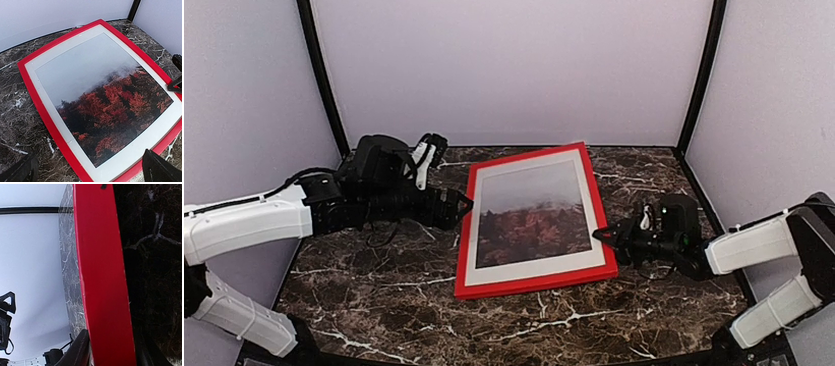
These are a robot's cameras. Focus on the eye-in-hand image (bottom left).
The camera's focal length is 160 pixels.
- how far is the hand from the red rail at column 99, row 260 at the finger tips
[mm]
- 53 millimetres
